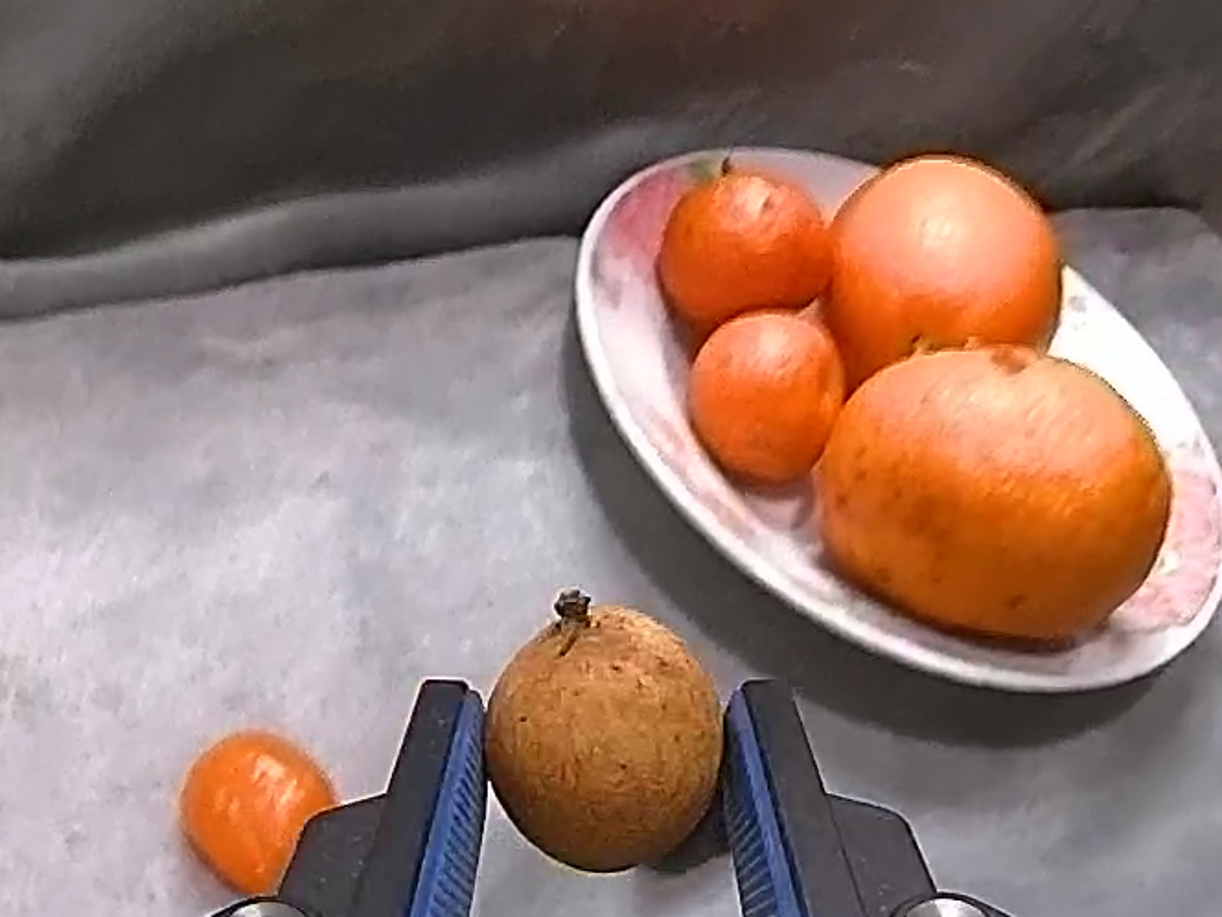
The span of the brown round fruit located at <602, 715> from edge to edge is 2.6 cm.
Looking through the camera, the small orange fruit located at <766, 383> is about 23.9 cm away.
When the brown round fruit located at <602, 715> and the flowered white plate are compared by distance to the camera, the closer is the brown round fruit.
